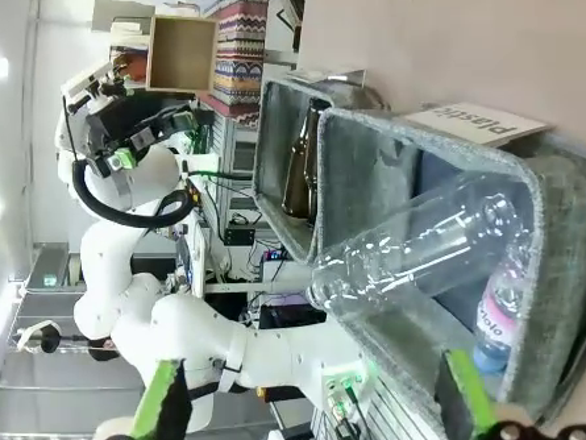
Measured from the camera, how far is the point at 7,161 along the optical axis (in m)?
4.21

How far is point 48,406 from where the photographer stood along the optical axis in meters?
3.54

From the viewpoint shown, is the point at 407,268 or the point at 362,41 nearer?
the point at 407,268

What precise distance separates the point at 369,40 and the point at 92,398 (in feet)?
13.46

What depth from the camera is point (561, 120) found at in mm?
317

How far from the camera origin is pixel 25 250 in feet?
16.70

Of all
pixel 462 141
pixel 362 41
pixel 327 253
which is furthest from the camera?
pixel 362 41

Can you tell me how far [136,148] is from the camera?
0.57 meters

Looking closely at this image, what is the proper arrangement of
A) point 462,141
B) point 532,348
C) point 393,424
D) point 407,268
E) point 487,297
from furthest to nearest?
point 393,424 > point 407,268 > point 487,297 > point 462,141 > point 532,348

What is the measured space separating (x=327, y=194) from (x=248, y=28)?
1575mm

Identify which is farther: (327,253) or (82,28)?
(82,28)

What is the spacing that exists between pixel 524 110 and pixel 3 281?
5029 mm

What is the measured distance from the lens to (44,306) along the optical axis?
4.71 metres

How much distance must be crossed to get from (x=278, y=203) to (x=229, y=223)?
5.232 feet

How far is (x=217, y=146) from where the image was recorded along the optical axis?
7.229ft

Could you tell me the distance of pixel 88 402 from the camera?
12.173 ft

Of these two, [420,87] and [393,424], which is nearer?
[420,87]

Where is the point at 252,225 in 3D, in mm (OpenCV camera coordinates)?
(-203, 29, 2350)

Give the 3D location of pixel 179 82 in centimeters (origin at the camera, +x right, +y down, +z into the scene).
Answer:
(-59.7, -72.3, 237.7)

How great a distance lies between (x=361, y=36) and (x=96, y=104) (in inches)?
14.91

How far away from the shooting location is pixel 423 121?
37.1 centimetres

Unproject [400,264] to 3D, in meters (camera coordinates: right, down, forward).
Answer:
(0.094, 0.039, 0.406)

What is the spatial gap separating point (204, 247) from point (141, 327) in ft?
5.12
